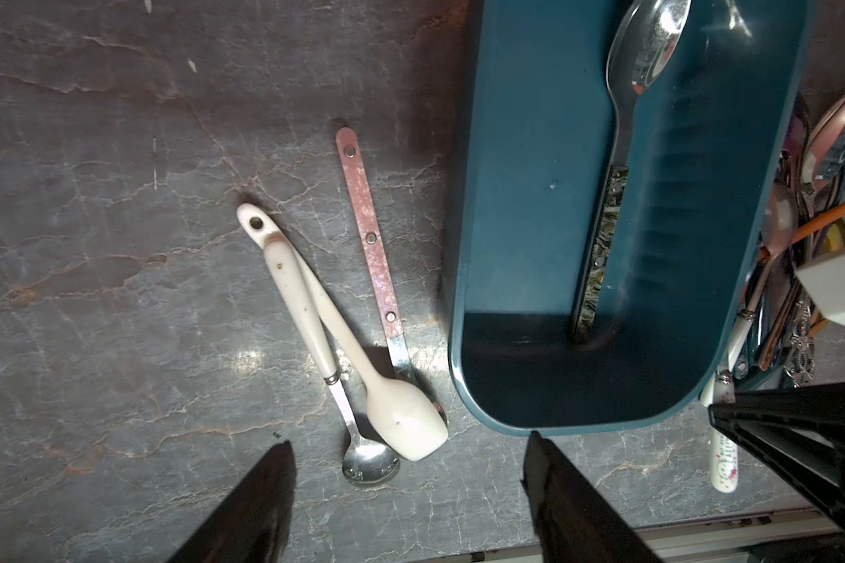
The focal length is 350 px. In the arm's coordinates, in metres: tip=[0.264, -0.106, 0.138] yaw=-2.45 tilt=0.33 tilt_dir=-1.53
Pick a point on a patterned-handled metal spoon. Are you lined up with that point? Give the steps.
Patterned-handled metal spoon: pixel (639, 63)
Spot straight below the gripper: (371, 304)
Gap right in the image ≈ 0.160 m
Gap up in the image ≈ 0.132 m
Image right, in the arm's axes = (cos(yaw), sin(yaw)) = (cos(-2.45), sin(-2.45)) = (-0.770, -0.638)
Image up, in the arm's axes = (-sin(yaw), cos(yaw)) = (0.638, -0.770)
Move = gap right × image right + gap up × image up = 0.160 × (-0.770, -0.638) + 0.132 × (0.638, -0.770) = (-0.039, -0.204) m
Goal = tip + move = (0.264, -0.106) + (-0.039, -0.204) = (0.225, -0.310) m
Distance to move = √((-0.039)² + (-0.204)²) = 0.208 m
Lined up (within 0.02 m)? 0.208 ≥ 0.02, so no
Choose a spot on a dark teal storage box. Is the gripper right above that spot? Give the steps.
Dark teal storage box: pixel (527, 170)
Spot straight below the gripper: (371, 304)
Gap right in the image ≈ 0.099 m
Gap up in the image ≈ 0.075 m
Image right, in the arm's axes = (cos(yaw), sin(yaw)) = (cos(-2.45), sin(-2.45)) = (-0.770, -0.638)
Image up, in the arm's axes = (-sin(yaw), cos(yaw)) = (0.638, -0.770)
Move = gap right × image right + gap up × image up = 0.099 × (-0.770, -0.638) + 0.075 × (0.638, -0.770) = (-0.028, -0.121) m
Goal = tip + move = (0.264, -0.106) + (-0.028, -0.121) = (0.236, -0.227) m
Distance to move = √((-0.028)² + (-0.121)²) = 0.124 m
Lined up (within 0.02 m)? 0.124 ≥ 0.02, so no
